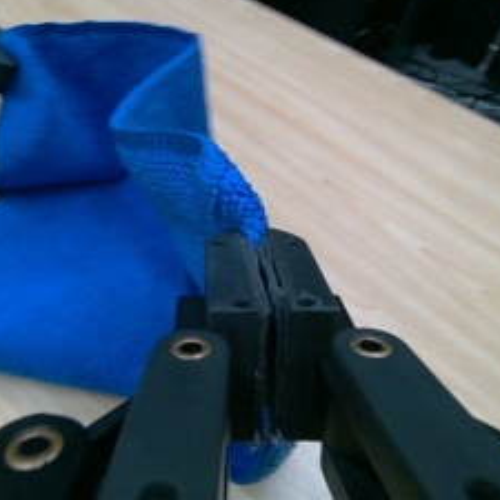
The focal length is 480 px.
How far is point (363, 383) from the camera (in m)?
0.06
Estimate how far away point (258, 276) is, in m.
0.09
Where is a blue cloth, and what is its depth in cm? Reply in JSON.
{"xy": [70, 265], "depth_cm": 23.0}
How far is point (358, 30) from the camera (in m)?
1.63
